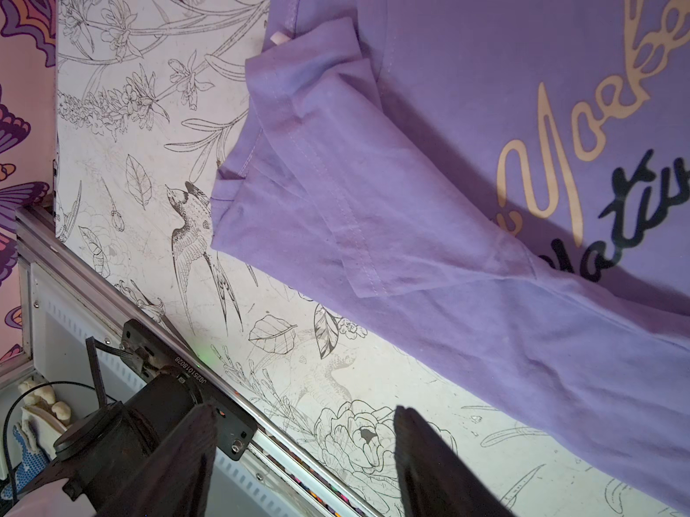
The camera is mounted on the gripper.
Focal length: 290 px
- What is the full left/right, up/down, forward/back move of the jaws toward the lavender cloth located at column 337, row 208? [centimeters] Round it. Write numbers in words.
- two centimetres right, two centimetres up and fifteen centimetres forward
